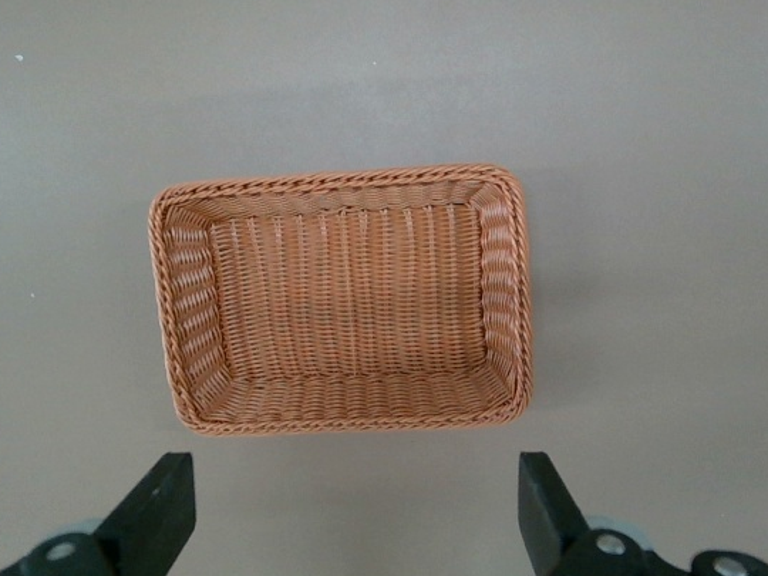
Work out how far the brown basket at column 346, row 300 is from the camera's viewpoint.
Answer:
About 56.4 cm.
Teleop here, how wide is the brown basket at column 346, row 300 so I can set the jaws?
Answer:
About 23.9 cm.
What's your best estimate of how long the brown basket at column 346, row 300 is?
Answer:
About 34.1 cm.
